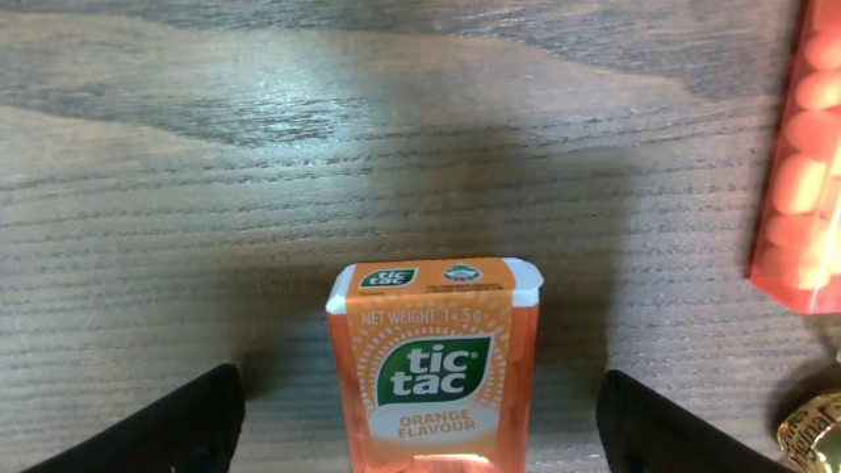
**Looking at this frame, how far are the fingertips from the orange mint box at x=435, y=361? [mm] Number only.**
21

